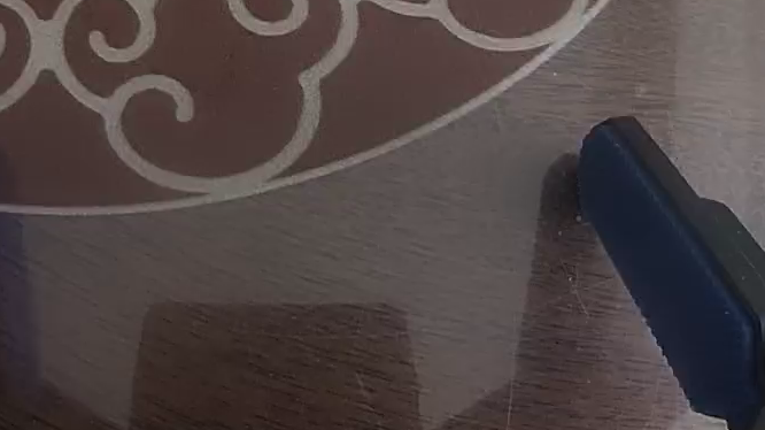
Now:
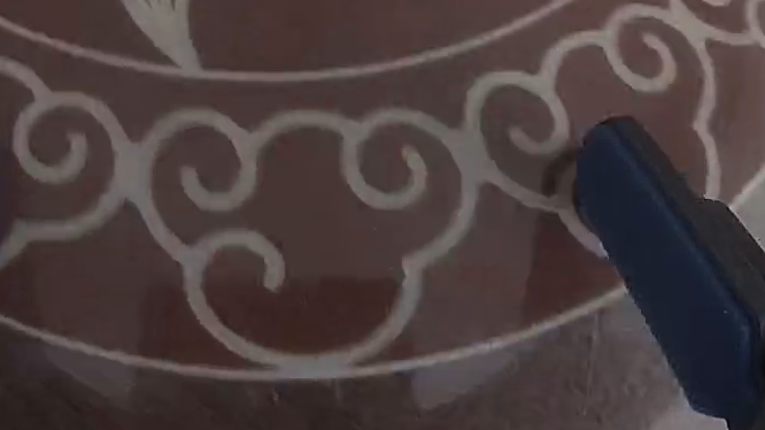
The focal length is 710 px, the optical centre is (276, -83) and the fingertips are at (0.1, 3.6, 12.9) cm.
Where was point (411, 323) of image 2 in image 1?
[318, 132]
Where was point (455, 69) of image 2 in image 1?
out of view
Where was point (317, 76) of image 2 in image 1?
out of view
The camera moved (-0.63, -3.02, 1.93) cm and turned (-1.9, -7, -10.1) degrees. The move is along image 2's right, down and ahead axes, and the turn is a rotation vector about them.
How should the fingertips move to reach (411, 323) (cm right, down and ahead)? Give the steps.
Match in image 1: (318, 132)
Lens distortion: too large to triangulate
Estimated depth ≈ 9.9 cm
Right of the camera ≈ 2.2 cm
Down from the camera ≈ 6.5 cm
Offset = (right, down, depth) - fingertips = (2.2, 6.5, 9.9) - (0.1, 3.6, 12.9) = (2.1, 2.9, -3.0) cm
Between the fingers? no
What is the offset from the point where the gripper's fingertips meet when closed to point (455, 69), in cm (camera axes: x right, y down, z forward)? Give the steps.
Match in image 1: out of view, so can't triangulate
Estimated depth ≈ 12.4 cm
Right of the camera ≈ 3.2 cm
Down from the camera ≈ 2.8 cm
Offset = (right, down, depth) - fingertips = (3.2, 2.8, 12.4) - (0.1, 3.6, 12.9) = (3.1, -0.8, -0.5) cm
Between the fingers? maybe
